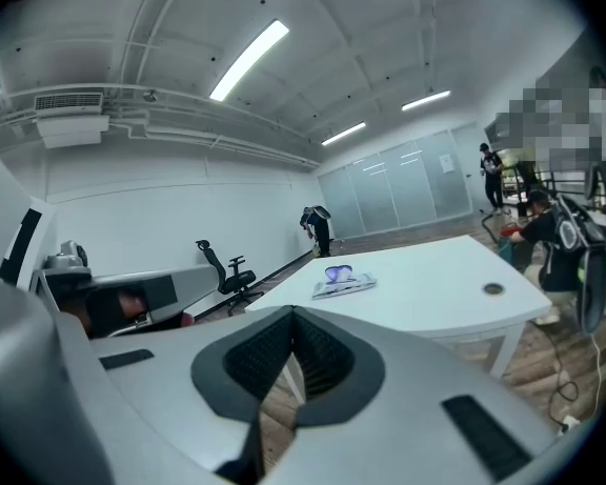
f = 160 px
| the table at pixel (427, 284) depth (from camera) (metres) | 0.4 |
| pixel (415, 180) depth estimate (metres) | 3.6 |
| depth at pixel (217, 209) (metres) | 2.5 |
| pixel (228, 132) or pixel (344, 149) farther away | pixel (344, 149) |
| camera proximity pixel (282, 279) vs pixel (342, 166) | pixel (282, 279) |
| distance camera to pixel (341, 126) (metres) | 4.0 |
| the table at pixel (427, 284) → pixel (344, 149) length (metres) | 5.0 |
